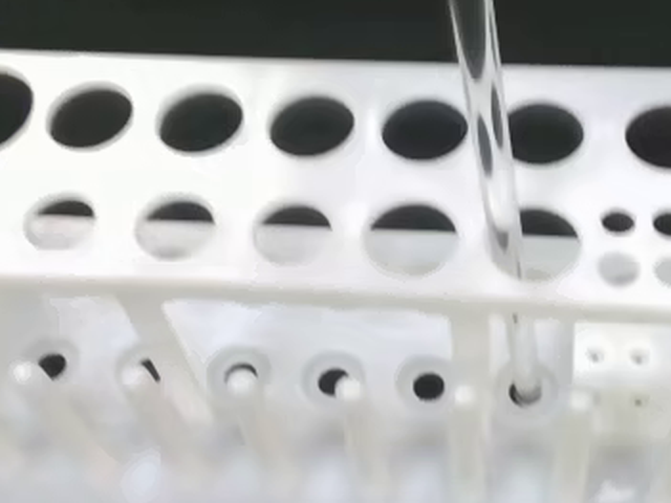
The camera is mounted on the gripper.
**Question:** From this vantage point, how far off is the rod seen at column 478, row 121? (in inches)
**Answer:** Around 9.2 in

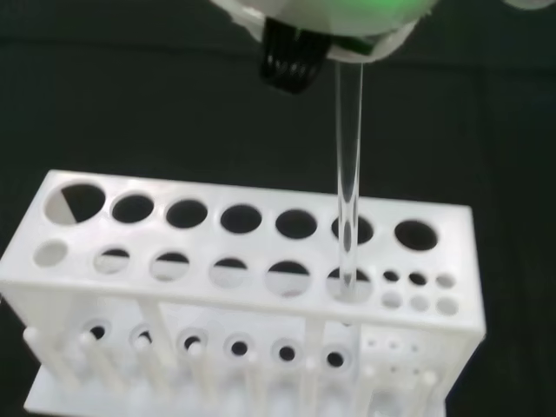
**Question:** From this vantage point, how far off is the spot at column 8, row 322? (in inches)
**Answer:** Around 13.1 in

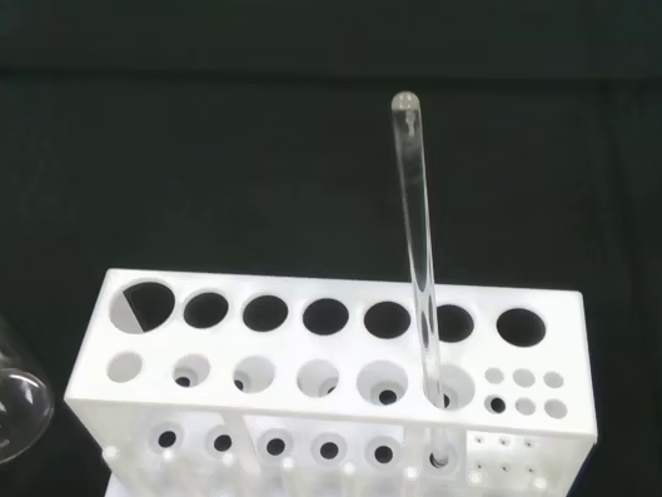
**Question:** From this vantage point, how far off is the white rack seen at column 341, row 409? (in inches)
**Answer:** Around 12.7 in

